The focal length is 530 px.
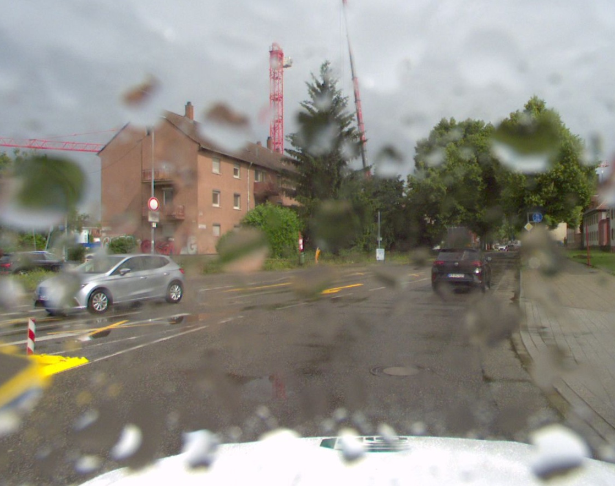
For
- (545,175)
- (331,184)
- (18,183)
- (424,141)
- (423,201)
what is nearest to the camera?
(545,175)

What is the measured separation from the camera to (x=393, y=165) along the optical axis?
71.6 meters

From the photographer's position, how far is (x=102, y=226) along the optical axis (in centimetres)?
4508

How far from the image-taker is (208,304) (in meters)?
15.1

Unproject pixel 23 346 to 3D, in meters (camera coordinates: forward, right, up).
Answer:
(7.35, -3.65, -1.32)

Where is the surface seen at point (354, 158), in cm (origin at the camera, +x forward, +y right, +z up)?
(4811, 441, 755)

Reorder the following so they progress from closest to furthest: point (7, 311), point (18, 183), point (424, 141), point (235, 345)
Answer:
1. point (7, 311)
2. point (235, 345)
3. point (18, 183)
4. point (424, 141)

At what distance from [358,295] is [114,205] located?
111ft

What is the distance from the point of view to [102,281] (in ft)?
44.6

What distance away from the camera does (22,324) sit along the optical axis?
764cm

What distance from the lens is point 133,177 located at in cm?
4490

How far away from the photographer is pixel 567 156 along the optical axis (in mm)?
31765

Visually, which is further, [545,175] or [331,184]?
[331,184]

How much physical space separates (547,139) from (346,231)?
20.0 metres

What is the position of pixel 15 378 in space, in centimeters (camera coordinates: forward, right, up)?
(661, -338, -155)

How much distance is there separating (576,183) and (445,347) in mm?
27798

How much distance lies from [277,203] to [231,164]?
970 cm

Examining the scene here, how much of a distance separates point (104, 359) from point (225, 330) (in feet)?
8.32

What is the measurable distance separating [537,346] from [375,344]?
7.97ft

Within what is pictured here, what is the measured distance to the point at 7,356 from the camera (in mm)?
7666

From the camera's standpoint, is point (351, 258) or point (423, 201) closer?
point (351, 258)

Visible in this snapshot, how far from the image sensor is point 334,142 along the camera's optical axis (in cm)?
4908

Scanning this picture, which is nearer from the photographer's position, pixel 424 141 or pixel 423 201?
pixel 423 201
